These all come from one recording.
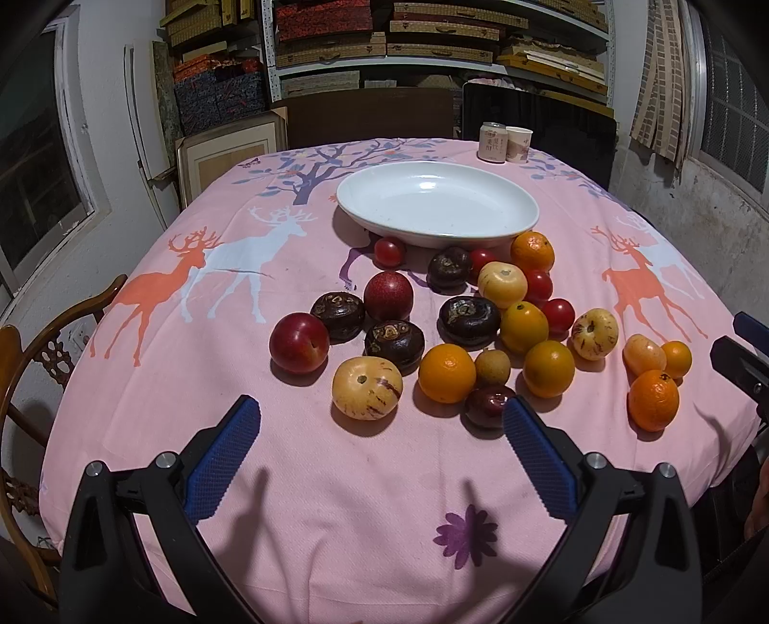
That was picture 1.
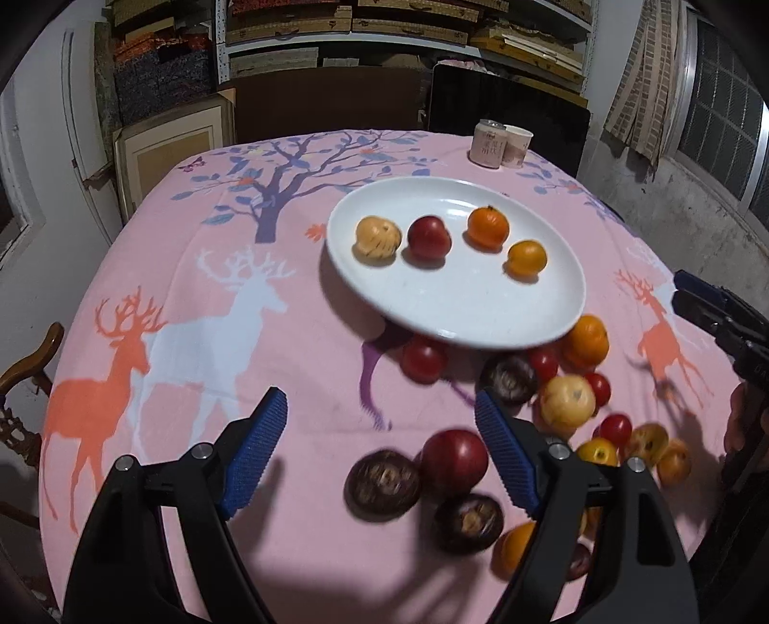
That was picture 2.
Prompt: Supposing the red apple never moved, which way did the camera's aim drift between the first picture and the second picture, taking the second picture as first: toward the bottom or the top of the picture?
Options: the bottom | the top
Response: the top

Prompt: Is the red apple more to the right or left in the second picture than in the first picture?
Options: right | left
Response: right

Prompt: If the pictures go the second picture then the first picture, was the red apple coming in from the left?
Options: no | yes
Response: no

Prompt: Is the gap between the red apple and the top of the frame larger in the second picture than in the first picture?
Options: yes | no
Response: no

